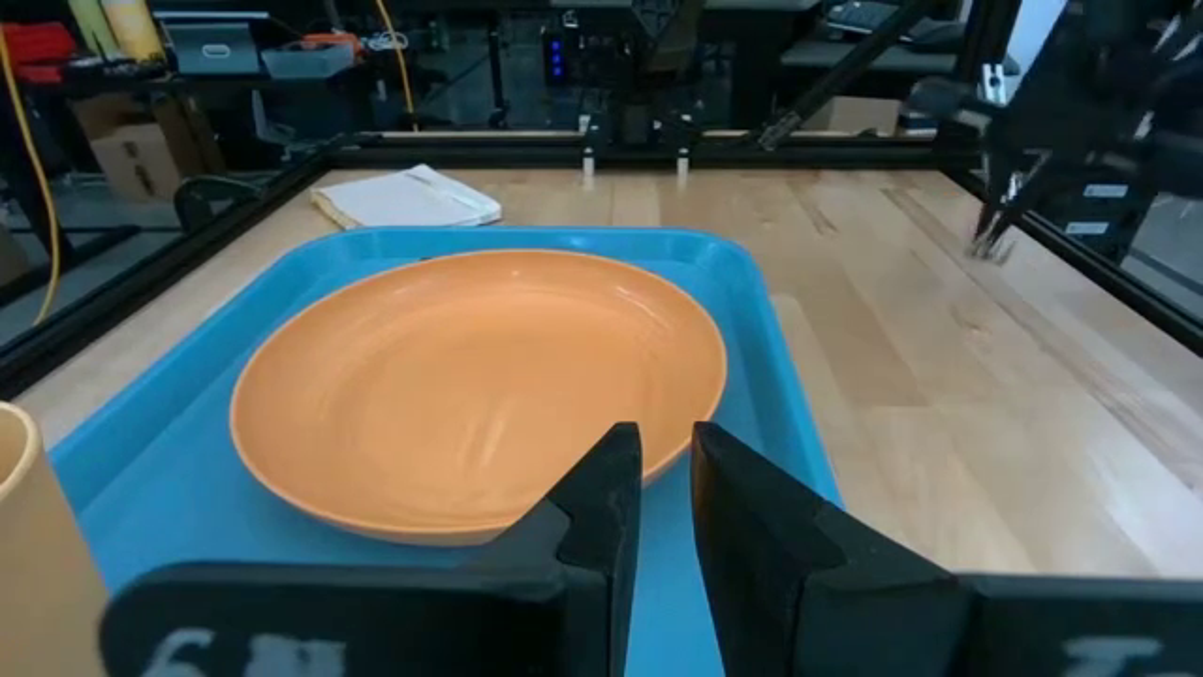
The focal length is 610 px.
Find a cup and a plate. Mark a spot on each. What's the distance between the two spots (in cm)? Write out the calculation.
Cup: at (51, 589), depth ~ 15.7 cm
Plate: at (427, 395), depth ~ 34.6 cm
Difference in the image plane ~ 5.5 cm
Depth difference = 34.6 - 15.7 = 18.9 cm
Distance = sqrt(difference in the image plane**2 + depth difference**2) = sqrt(5.5**2 + 18.9**2) = 19.7 cm
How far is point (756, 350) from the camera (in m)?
0.368
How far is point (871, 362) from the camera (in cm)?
38.0
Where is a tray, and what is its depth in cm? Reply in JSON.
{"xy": [173, 506], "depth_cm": 28.0}
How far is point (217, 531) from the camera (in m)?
0.268
